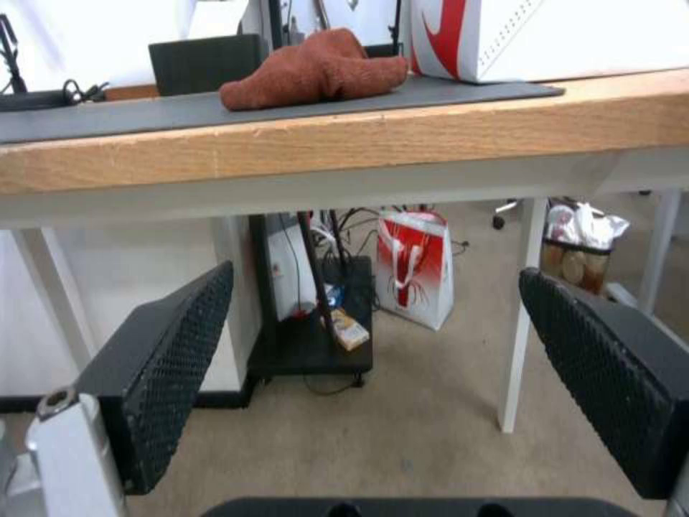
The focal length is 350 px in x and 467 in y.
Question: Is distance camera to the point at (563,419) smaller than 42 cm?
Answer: Nope

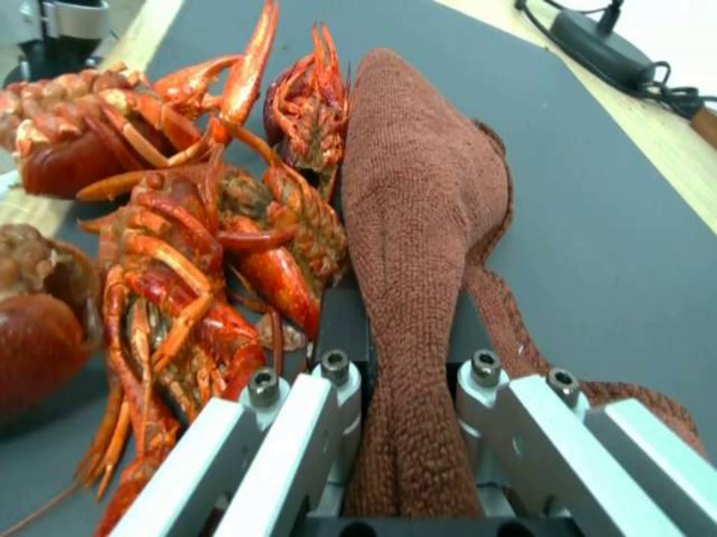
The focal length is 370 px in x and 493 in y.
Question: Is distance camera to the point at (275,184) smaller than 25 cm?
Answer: Yep

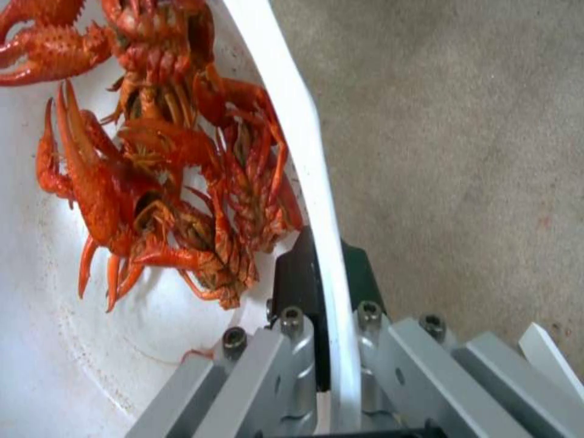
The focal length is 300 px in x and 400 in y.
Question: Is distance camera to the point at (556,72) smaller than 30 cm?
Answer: Nope

